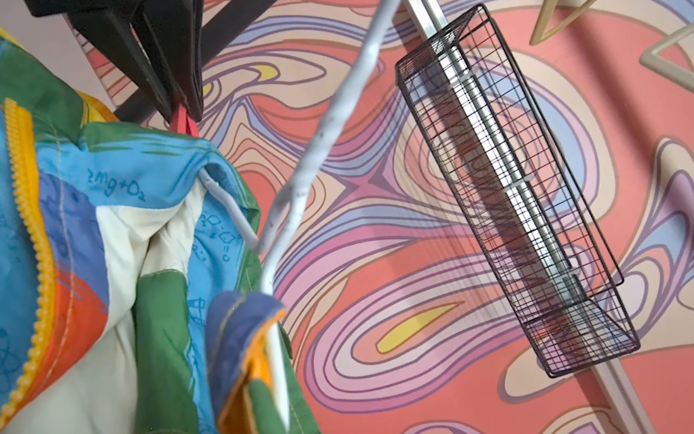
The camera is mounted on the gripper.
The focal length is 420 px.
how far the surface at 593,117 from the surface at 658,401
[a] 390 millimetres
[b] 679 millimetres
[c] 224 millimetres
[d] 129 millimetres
[a] 390 millimetres

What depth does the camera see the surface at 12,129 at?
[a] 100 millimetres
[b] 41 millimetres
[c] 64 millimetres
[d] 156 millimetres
[d] 156 millimetres

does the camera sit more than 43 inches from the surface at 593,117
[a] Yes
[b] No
[b] No

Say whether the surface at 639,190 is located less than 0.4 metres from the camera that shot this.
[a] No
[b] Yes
[a] No

